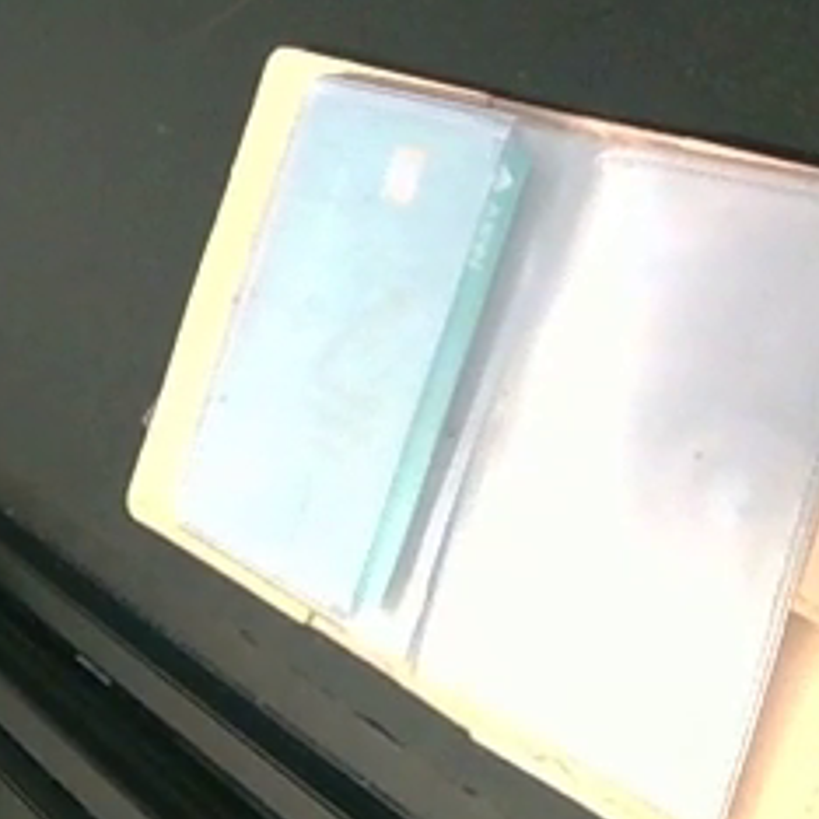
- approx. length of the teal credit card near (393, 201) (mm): 95
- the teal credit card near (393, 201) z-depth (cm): 25
